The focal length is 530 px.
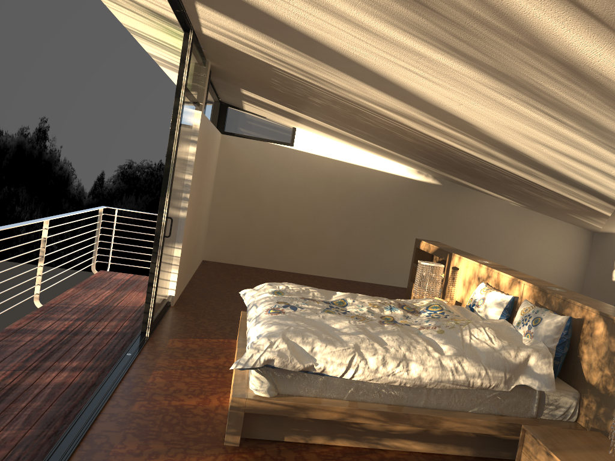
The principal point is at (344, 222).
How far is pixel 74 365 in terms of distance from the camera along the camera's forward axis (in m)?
3.51

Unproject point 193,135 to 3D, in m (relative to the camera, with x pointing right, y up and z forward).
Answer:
(-1.46, 0.84, 5.12)

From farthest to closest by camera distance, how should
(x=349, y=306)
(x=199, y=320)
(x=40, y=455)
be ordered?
(x=199, y=320)
(x=349, y=306)
(x=40, y=455)

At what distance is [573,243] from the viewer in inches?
366

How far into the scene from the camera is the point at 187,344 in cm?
429

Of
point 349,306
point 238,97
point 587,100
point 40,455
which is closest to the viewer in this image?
point 40,455

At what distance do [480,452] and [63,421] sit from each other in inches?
91.8

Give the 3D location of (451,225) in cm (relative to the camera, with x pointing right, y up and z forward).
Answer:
(179, -6, 890)

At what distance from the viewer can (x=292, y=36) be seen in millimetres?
3431

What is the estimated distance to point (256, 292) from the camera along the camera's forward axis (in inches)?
167

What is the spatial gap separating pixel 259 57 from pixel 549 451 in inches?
136

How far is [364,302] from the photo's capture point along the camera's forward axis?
4.08 meters

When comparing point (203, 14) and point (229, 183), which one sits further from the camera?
point (229, 183)

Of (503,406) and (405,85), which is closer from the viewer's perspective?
(503,406)

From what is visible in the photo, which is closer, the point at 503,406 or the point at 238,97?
the point at 503,406

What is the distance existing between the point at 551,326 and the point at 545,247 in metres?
6.24

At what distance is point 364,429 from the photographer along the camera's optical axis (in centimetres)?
303

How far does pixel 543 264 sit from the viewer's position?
924 cm

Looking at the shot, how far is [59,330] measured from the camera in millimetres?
4107

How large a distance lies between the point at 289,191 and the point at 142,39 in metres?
3.53

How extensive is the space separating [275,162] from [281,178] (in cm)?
27

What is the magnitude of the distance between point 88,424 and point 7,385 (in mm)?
689

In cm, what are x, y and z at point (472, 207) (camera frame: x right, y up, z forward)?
(215, 26, 893)
